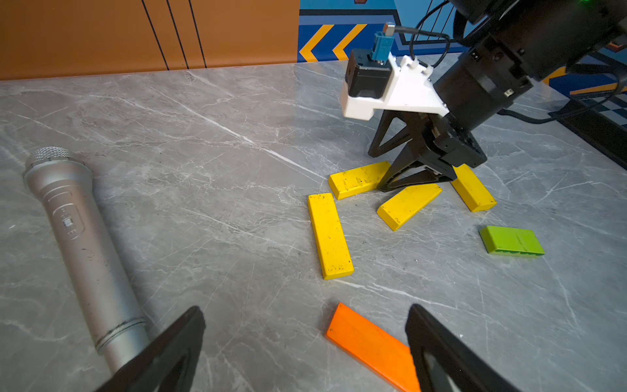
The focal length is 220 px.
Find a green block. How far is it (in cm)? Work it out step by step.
Position in the image: (508, 241)
Edges: (482, 239), (540, 244)
Apparent size = sqrt((540 - 482)^2 + (244 - 239)^2) = 58 px
Real size: about 6.5 cm
Depth = focal length * real size / apparent size = 220 * 6.5 / 58 = 24.7 cm
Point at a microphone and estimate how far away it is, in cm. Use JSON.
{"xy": [57, 177], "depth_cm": 21.6}
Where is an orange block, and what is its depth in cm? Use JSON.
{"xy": [360, 338], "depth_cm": 18.6}
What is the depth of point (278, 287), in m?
0.21
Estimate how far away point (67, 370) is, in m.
0.17
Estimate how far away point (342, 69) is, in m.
0.48
